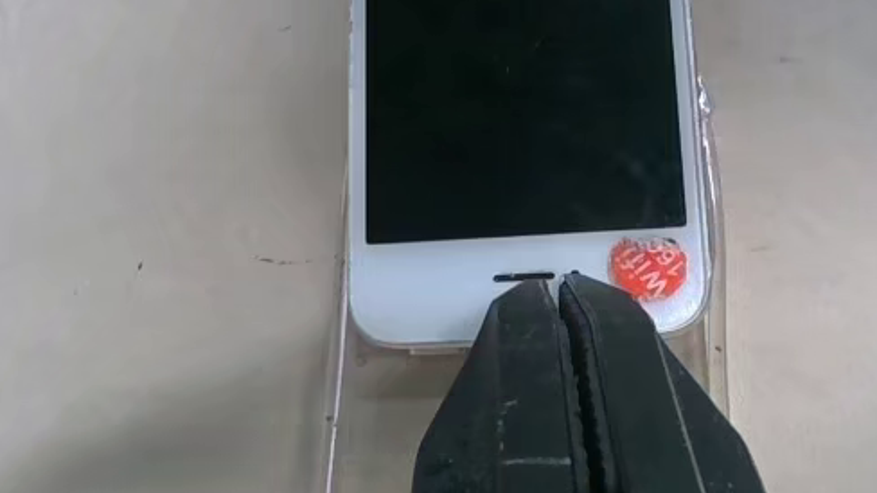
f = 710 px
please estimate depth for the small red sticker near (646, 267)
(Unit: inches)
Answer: 4.1 inches
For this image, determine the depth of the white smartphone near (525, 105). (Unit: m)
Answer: 0.110 meters
